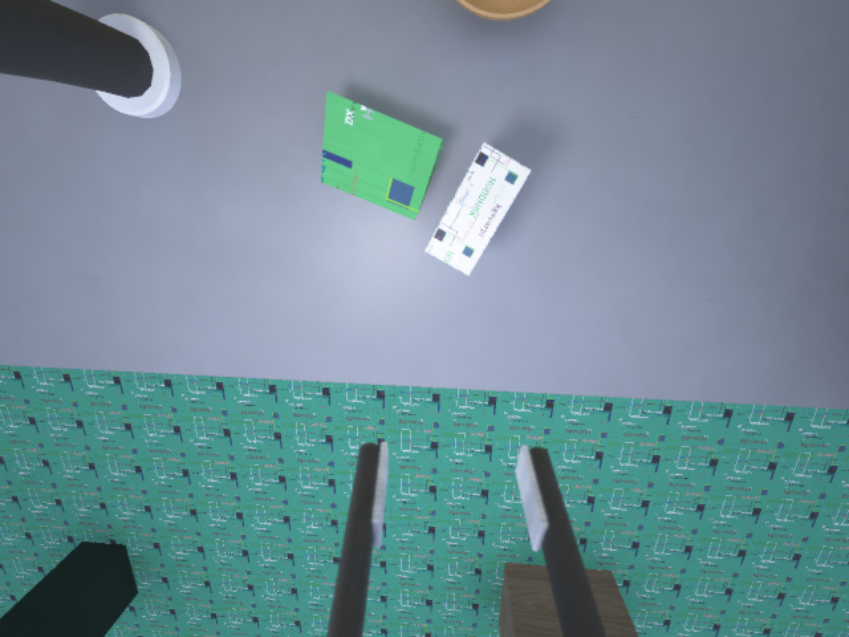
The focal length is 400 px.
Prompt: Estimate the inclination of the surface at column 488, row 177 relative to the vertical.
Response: ~90 deg.

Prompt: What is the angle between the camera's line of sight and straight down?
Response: ~18 deg.

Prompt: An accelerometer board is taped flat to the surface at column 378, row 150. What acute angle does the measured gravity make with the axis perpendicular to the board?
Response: ~33 deg.

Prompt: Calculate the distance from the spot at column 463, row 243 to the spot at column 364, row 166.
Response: ~0.163 m.

